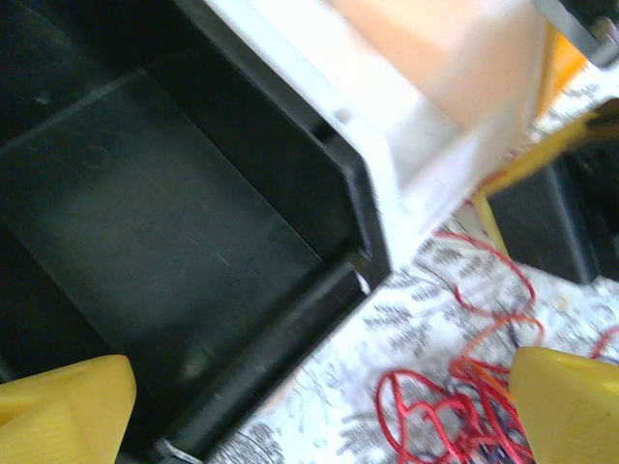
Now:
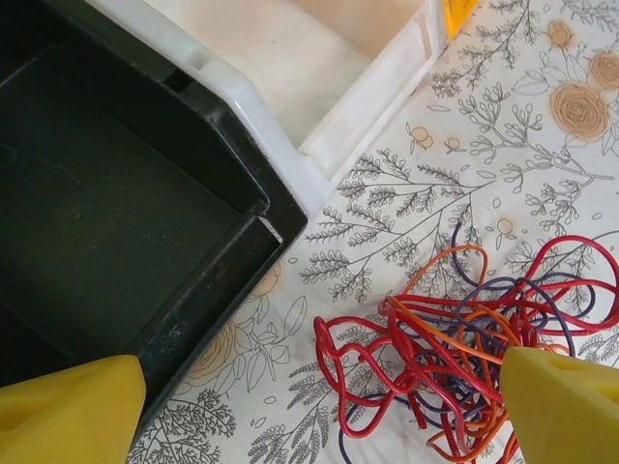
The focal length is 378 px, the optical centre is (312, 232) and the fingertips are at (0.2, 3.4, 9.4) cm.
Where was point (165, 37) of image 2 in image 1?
[315, 89]
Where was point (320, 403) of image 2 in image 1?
[368, 454]
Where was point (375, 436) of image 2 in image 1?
out of view
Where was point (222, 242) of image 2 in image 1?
[310, 282]
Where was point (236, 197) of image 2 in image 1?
[322, 238]
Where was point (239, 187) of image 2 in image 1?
[336, 231]
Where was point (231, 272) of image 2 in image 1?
[318, 315]
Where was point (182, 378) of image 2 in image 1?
[253, 413]
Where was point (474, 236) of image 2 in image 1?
[529, 308]
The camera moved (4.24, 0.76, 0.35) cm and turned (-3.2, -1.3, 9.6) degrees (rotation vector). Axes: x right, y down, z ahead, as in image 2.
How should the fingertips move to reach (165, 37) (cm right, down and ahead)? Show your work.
Same point in image 1: (315, 89)
Lens distortion: small
Without the rotation = (315, 89) rotated by (3.2, 1.3, -9.6) degrees = (297, 65)
Disparity in x = 297 - 165 = 132 px
Pixels from centre = 297 - 312 = -15 px
Depth = (focal length × move right - pixels from centre × move ahead) / disparity = (378 × 4.24 - (-15) × 0.35) / 132 = (1602.72 - (-5.25)) / 132 = 1607.97 / 132 = 12.2 cm
Right of the camera = (x - centre x) × depth / focal length = (165 - 312) × 12.2 / 378 = -4.7 cm
Down from the camera = (y - centre y) × depth / focal length = (37 - 232) × 12.2 / 378 = -6.3 cm
From the fingertips = (right, down, depth) - fingertips = (-4.7, -6.3, 12.2) - (0.2, 3.4, 9.4) = (-4.9, -9.7, 2.8) cm
Between the fingers? no
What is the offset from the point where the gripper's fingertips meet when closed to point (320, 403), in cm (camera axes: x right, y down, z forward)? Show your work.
Same point in image 1: (368, 454)
Lens distortion: small
Without the rotation = (368, 454) rotated by (3.2, 1.3, -9.6) degrees = (409, 415)
Disparity in x = 409 - 320 = 89 px
Pixels from centre = 409 - 312 = 97 px
Depth = (focal length × move right - pixels from centre × move ahead) / disparity = (378 × 4.24 - 97 × 0.35) / 89 = (1602.72 - 33.95) / 89 = 1568.77 / 89 = 17.6 cm
Right of the camera = (x - centre x) × depth / focal length = (320 - 312) × 17.6 / 378 = 0.4 cm
Down from the camera = (y - centre y) × depth / focal length = (403 - 232) × 17.6 / 378 = 8.0 cm
From the fingertips = (right, down, depth) - fingertips = (0.4, 8.0, 17.6) - (0.2, 3.4, 9.4) = (0.2, 4.6, 8.2) cm
Between the fingers? no
